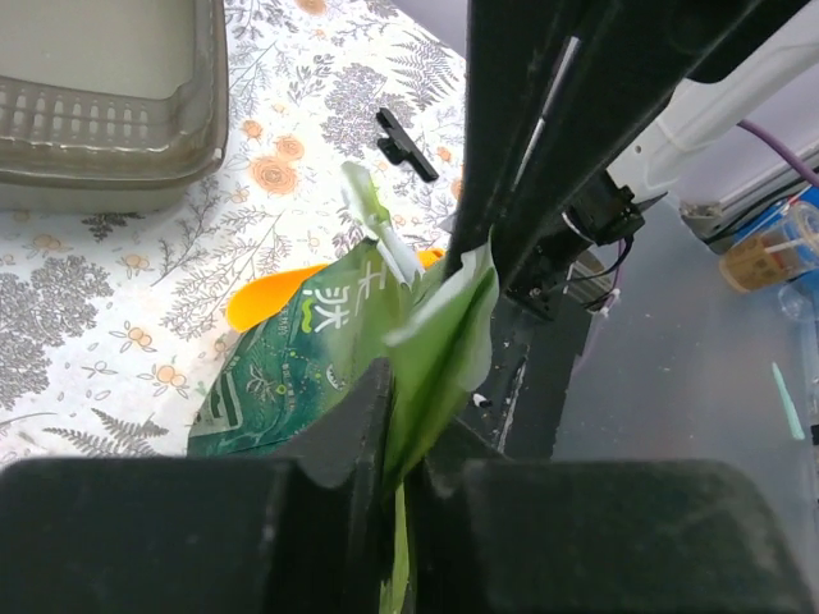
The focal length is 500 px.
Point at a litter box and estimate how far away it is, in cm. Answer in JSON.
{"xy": [115, 83], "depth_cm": 43.7}
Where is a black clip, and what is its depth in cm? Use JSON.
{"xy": [399, 147], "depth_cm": 54.7}
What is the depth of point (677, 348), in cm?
61.9
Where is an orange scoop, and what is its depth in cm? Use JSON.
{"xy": [265, 294], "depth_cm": 37.2}
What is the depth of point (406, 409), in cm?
9.9
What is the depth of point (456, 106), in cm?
63.9
